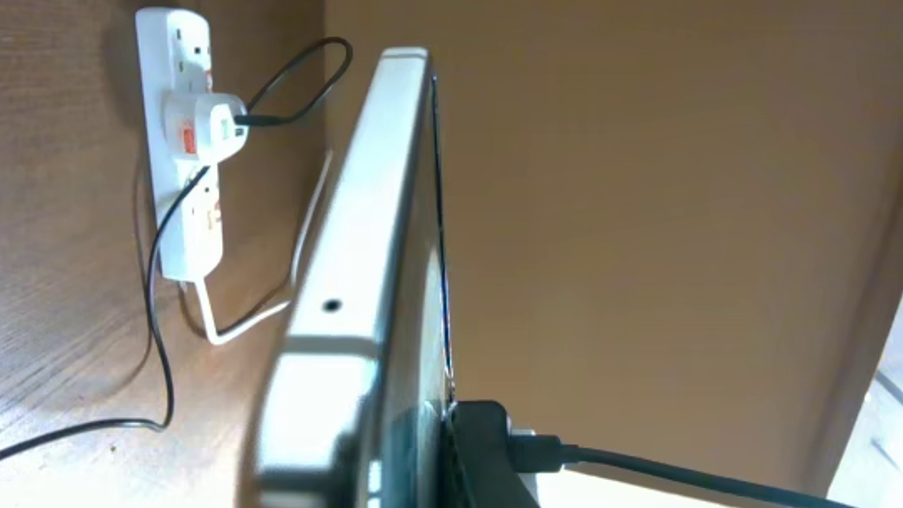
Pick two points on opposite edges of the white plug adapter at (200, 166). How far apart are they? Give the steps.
Real size ≈ 20.3 cm
Edge pixels: (184, 11), (211, 269)
Size in the image = √((211 - 184)² + (269 - 11)²) = 259 px
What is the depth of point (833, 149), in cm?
66.7
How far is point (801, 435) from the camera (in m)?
0.779
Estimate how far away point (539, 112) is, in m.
0.725
